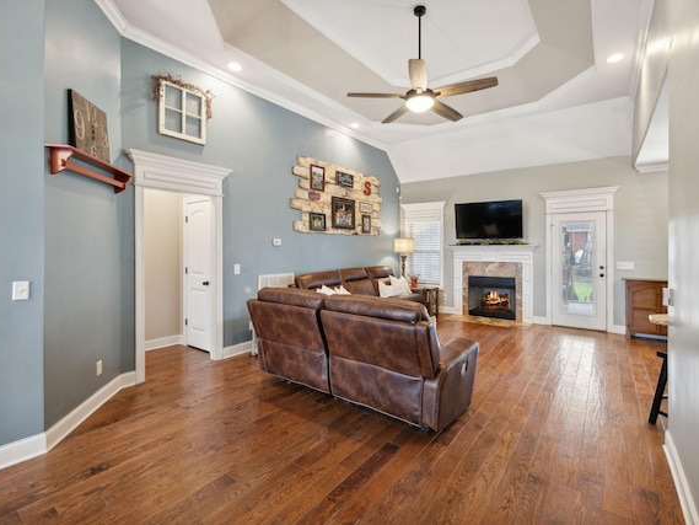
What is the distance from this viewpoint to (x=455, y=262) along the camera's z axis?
23.5 ft

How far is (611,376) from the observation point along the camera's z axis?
3.57m

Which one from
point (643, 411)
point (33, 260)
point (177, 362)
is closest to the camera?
point (33, 260)

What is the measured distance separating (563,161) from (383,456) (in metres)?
6.05

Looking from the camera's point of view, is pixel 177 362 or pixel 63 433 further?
pixel 177 362

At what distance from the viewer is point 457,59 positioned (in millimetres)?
4245

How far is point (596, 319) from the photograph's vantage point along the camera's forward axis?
566 centimetres

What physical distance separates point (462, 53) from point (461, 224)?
345cm

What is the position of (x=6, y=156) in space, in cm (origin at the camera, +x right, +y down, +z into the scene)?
(-215, -66, 219)

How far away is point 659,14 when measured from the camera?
2.43 metres

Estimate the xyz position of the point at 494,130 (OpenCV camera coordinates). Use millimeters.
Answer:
(2607, -2349, 5908)

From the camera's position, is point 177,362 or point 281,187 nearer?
point 177,362

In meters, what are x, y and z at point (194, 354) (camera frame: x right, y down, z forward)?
(-2.07, 1.24, 4.59)

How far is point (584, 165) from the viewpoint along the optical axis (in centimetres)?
574

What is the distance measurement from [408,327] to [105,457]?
2217mm

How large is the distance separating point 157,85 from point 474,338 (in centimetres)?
534

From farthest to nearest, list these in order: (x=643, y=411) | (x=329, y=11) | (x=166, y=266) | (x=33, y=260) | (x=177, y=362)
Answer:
(x=166, y=266)
(x=177, y=362)
(x=329, y=11)
(x=643, y=411)
(x=33, y=260)

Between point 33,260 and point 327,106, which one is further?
point 327,106

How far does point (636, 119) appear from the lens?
4174 millimetres

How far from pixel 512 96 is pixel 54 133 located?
544cm

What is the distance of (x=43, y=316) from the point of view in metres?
2.39

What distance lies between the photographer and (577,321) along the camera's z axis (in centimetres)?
584

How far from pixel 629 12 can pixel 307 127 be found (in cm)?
412
